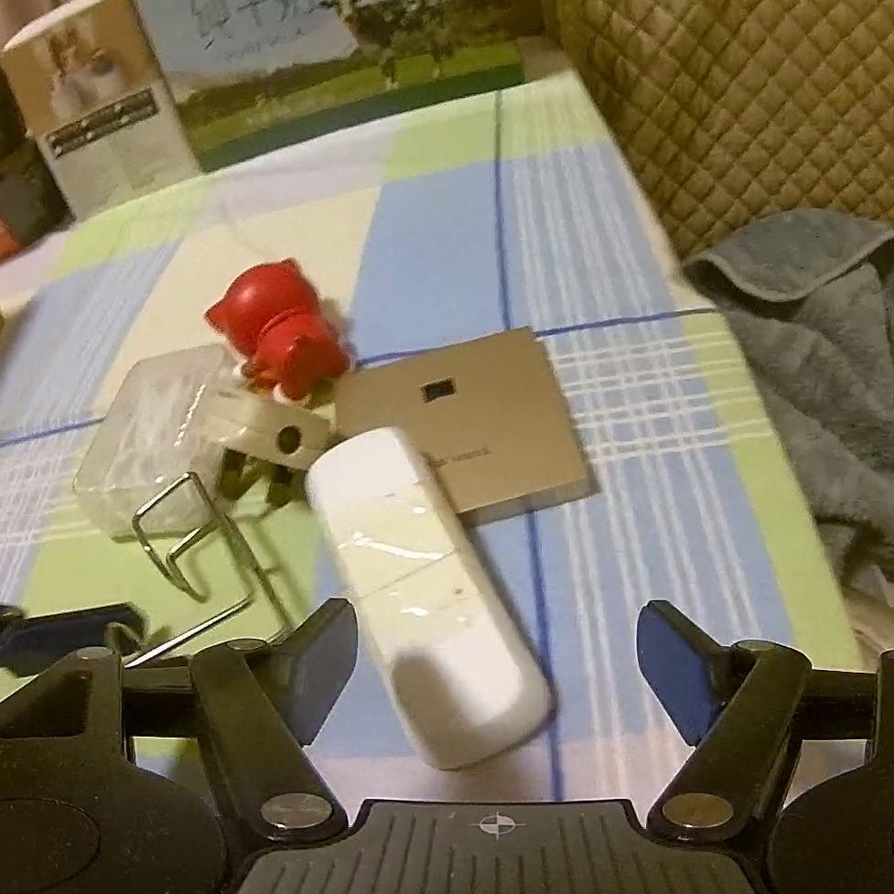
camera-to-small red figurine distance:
28.0 cm
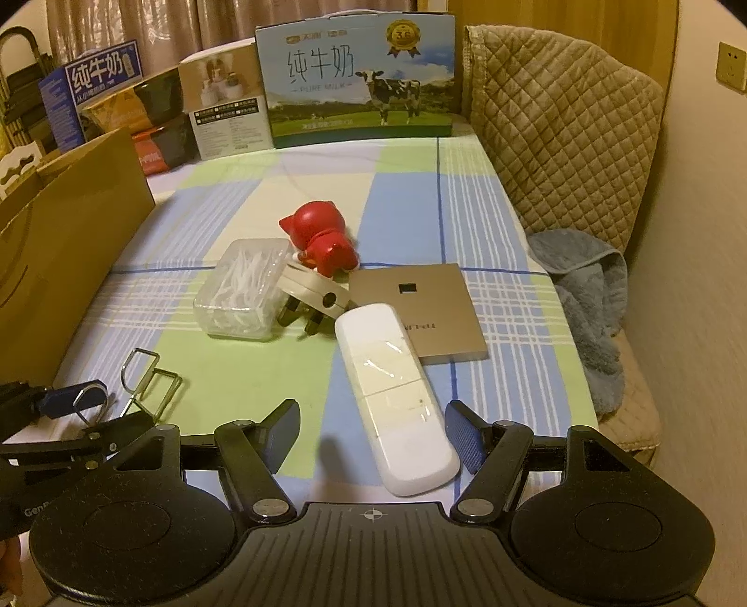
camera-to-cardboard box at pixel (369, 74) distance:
39.7 cm
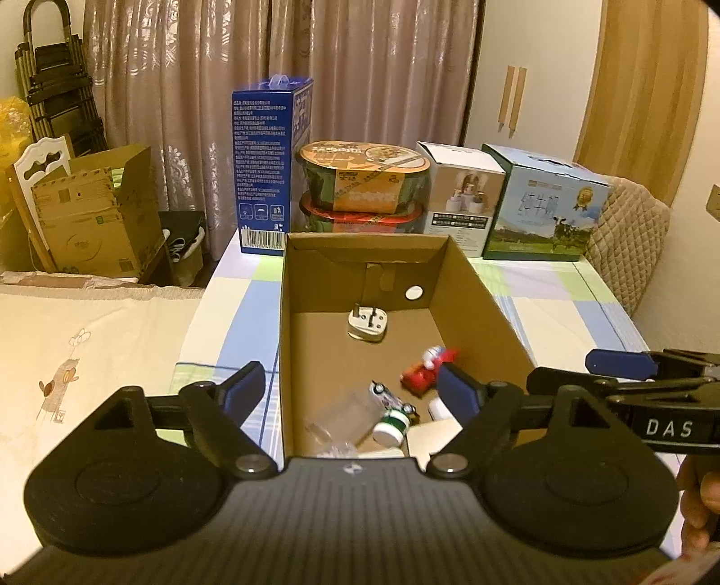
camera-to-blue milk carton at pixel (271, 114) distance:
41.9 cm
